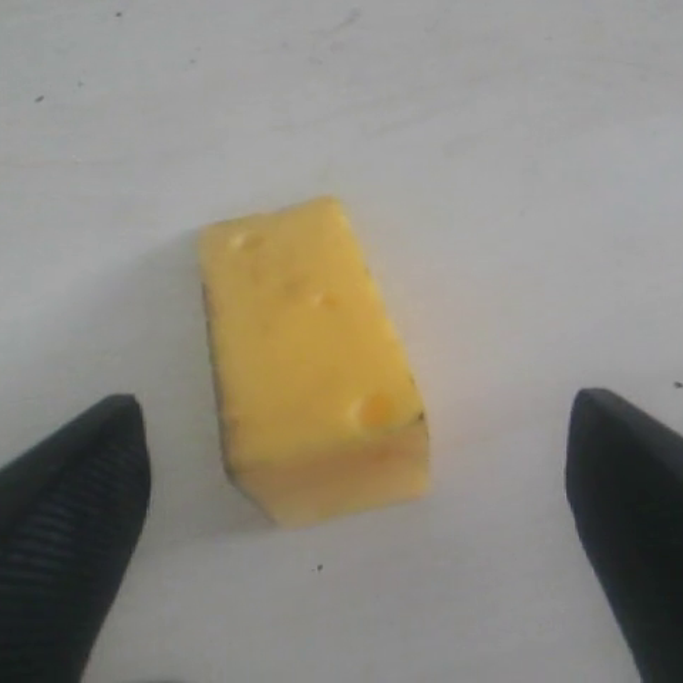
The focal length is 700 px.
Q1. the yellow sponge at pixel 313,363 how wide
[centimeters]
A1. Maybe 3 cm.

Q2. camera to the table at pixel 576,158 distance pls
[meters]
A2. I'd say 0.17 m.

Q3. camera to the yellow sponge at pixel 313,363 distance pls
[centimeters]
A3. It's roughly 12 cm from the lens.

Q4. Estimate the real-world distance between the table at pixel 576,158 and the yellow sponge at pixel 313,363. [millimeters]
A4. It comes to 88 mm.

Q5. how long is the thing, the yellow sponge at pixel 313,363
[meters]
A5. It's 0.07 m long.

